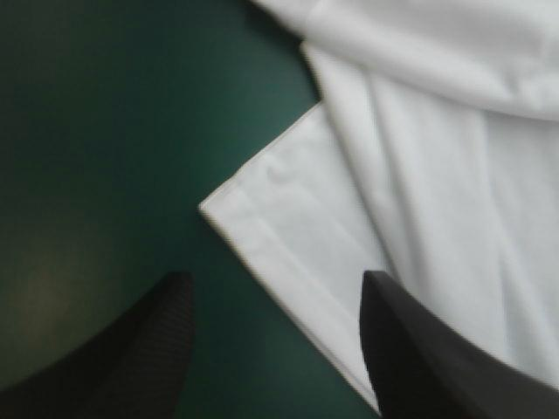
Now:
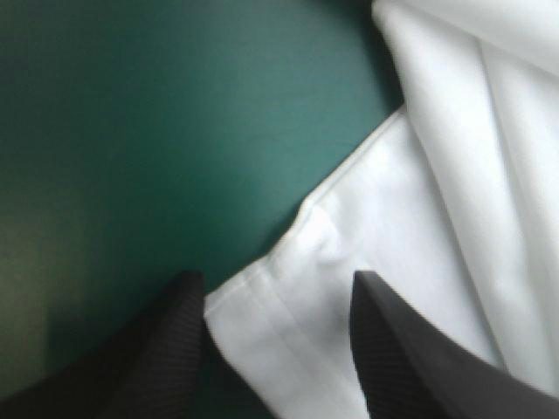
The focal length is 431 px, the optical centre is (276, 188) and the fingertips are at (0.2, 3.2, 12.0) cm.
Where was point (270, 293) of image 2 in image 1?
[240, 193]
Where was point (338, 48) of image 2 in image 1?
[282, 68]
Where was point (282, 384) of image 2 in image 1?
[248, 243]
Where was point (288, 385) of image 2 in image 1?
[252, 245]
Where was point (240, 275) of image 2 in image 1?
[220, 187]
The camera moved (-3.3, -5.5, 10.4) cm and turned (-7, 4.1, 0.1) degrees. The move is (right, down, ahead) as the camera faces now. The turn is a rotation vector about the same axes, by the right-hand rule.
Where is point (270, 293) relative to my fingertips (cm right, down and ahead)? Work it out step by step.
Same point in image 1: (240, 193)
Lens distortion: small
Without the rotation = (240, 193) rotated by (7, -4.1, -0.1) degrees = (208, 140)
Parallax in y = 140 - 293 = -153 px
Pixels from centre = 140 - 188 = -48 px
Depth = (focal length * move down - pixels from centre * move ahead) / parallax = (431 * (-5.5) - (-48) * 10.4) / (-153) = (-2370.5 - (-499.2)) / (-153) = -1871.3 / (-153) = 12.2 cm
Right of the camera = (x - centre x) * depth / focal length = (270 - 276) * 12.2 / 431 = -0.2 cm
Down from the camera = (y - centre y) * depth / focal length = (293 - 188) * 12.2 / 431 = 3.0 cm
Offset = (right, down, depth) - fingertips = (-0.2, 3.0, 12.2) - (0.2, 3.2, 12.0) = (-0.4, -0.2, 0.2) cm
Between the fingers? yes
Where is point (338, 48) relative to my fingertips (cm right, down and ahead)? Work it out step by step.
Same point in image 1: (282, 68)
Lens distortion: small
Without the rotation = (282, 68) rotated by (7, -4.1, -0.1) degrees = (250, 9)
Parallax in x = 250 - 338 = -88 px
Pixels from centre = 250 - 276 = -26 px
Depth = (focal length * move right - pixels from centre * move ahead) / parallax = (431 * (-3.3) - (-26) * 10.4) / (-88) = (-1422.3 - (-270.4)) / (-88) = -1151.9 / (-88) = 13.1 cm
Right of the camera = (x - centre x) * depth / focal length = (338 - 276) * 13.1 / 431 = 1.9 cm
Down from the camera = (y - centre y) * depth / focal length = (48 - 188) * 13.1 / 431 = -4.3 cm
Offset = (right, down, depth) - fingertips = (1.9, -4.3, 13.1) - (0.2, 3.2, 12.0) = (1.7, -7.5, 1.1) cm
Between the fingers? no
